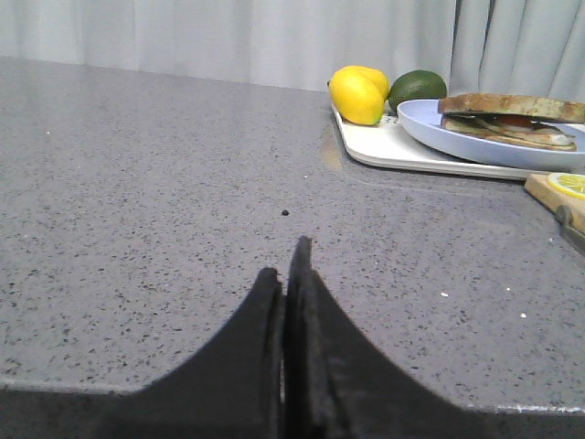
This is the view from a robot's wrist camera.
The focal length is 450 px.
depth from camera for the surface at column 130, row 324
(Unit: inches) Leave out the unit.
8.5
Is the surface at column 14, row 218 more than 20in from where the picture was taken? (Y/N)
N.
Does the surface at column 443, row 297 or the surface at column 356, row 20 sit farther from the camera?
surface at column 356, row 20
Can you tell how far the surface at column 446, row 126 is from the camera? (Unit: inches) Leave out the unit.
19.8
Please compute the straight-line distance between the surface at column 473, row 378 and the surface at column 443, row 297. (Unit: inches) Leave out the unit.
2.3
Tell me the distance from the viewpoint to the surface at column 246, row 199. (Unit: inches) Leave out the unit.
13.8
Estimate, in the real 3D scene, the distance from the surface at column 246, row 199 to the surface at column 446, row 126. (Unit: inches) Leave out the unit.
10.7
